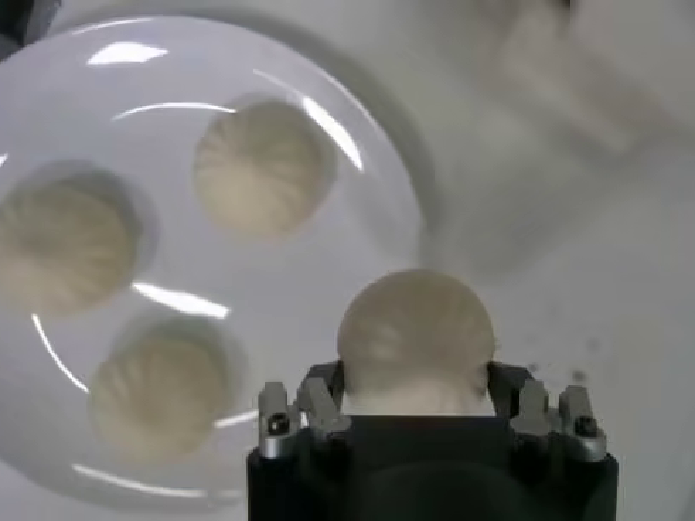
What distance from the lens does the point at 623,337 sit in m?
0.361

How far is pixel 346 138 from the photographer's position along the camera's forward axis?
12.32 inches

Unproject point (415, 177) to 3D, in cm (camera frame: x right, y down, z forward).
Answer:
(5.1, -6.1, 34.0)

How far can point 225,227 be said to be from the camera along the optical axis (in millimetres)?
311

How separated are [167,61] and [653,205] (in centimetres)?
37.2

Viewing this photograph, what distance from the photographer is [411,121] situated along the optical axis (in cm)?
33.6

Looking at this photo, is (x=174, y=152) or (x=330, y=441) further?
(x=174, y=152)

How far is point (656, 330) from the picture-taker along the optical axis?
0.362 meters

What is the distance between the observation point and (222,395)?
0.334 metres

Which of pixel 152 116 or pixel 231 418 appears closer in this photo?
pixel 152 116

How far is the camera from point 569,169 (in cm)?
34.6

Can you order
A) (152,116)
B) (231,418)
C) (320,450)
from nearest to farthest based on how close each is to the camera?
(320,450) → (152,116) → (231,418)

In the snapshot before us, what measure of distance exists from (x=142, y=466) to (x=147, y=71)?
266 millimetres

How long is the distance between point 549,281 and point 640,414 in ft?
0.476

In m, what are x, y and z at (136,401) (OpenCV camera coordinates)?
(-0.130, 0.088, 0.301)

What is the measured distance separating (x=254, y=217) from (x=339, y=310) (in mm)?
92

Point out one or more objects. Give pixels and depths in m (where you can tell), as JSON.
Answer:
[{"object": "bun", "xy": [416, 341]}, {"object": "plate", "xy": [36, 87], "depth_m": 0.295}]

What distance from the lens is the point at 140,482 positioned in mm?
340
